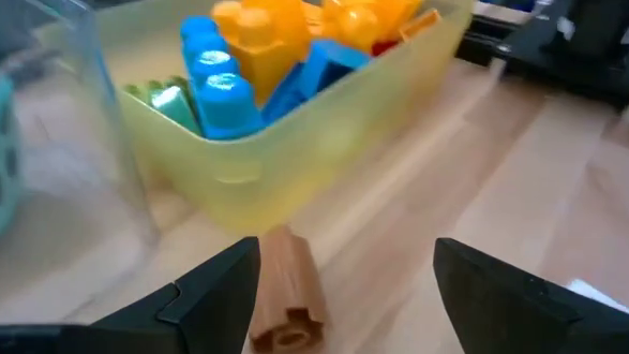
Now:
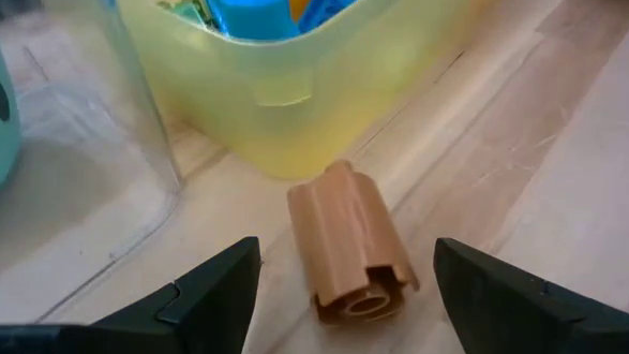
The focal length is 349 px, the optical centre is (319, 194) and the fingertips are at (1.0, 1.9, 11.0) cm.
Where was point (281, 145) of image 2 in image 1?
[238, 209]
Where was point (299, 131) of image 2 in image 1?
[252, 200]
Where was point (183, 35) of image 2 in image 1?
[166, 128]
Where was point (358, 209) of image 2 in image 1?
[290, 265]
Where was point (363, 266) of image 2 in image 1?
[285, 308]
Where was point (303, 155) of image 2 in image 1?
[256, 218]
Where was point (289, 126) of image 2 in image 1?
[244, 197]
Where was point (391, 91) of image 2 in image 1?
[335, 166]
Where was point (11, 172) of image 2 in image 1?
[10, 221]
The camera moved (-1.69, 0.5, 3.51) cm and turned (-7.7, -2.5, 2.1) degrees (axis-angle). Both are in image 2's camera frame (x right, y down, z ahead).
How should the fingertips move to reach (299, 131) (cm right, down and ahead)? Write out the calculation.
In image 1: (252, 200)
Lens distortion: small
Corrected for the turn = (252, 200) rotated by (7.7, 2.5, -2.1) degrees = (267, 155)
Shift in x = 267 - 299 = -32 px
Pixels from centre = 267 - 319 = -52 px
Depth = (focal length * move right - pixels from centre * move ahead) / shift = (349 * (-1.69) - (-52) * 3.51) / (-32) = (-589.81 - (-182.52)) / (-32) = -407.29 / (-32) = 12.7 cm
Right of the camera = (x - centre x) * depth / focal length = (299 - 319) * 12.7 / 349 = -0.7 cm
Down from the camera = (y - centre y) * depth / focal length = (131 - 194) * 12.7 / 349 = -2.3 cm
Offset = (right, down, depth) - fingertips = (-0.7, -2.3, 12.7) - (1.0, 1.9, 11.0) = (-1.7, -4.2, 1.7) cm
Between the fingers? no
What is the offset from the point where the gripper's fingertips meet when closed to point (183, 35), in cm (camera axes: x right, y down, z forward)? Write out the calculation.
In image 1: (166, 128)
Lens distortion: small
Corrected for the turn = (166, 128) rotated by (7.7, 2.5, -2.1) degrees = (176, 85)
Shift in y = 85 - 35 = 50 px
Pixels from centre = 85 - 194 = -109 px
Depth = (focal length * move down - pixels from centre * move ahead) / shift = (349 * 0.5 - (-109) * 3.51) / 50 = (174.5 - (-382.59)) / 50 = 557.09 / 50 = 11.1 cm
Right of the camera = (x - centre x) * depth / focal length = (183 - 319) * 11.1 / 349 = -4.3 cm
Down from the camera = (y - centre y) * depth / focal length = (35 - 194) * 11.1 / 349 = -5.1 cm
Offset = (right, down, depth) - fingertips = (-4.3, -5.1, 11.1) - (1.0, 1.9, 11.0) = (-5.3, -7.0, 0.1) cm
Between the fingers? no
